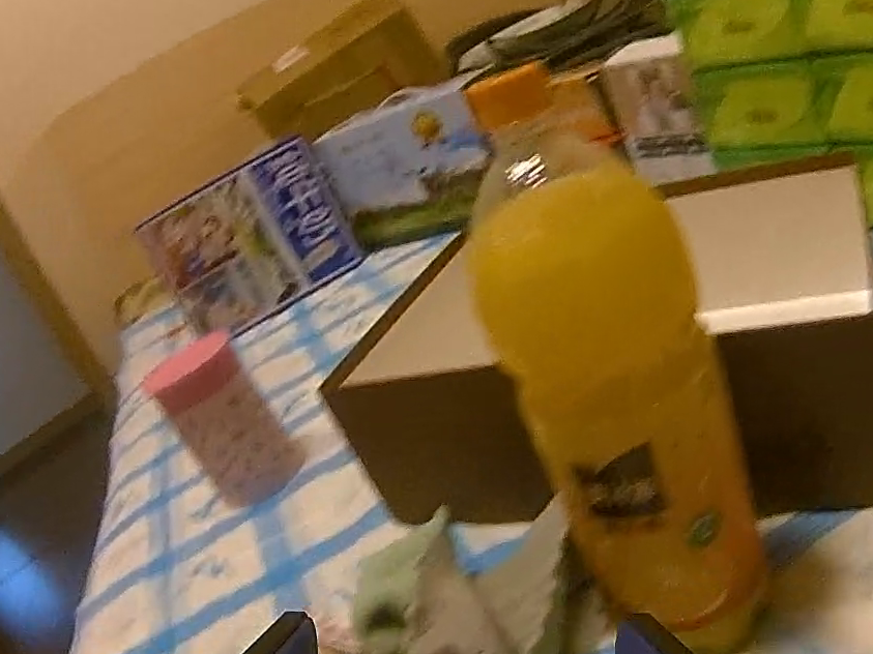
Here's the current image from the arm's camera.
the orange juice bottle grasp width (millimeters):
78
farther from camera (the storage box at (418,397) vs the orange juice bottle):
storage box
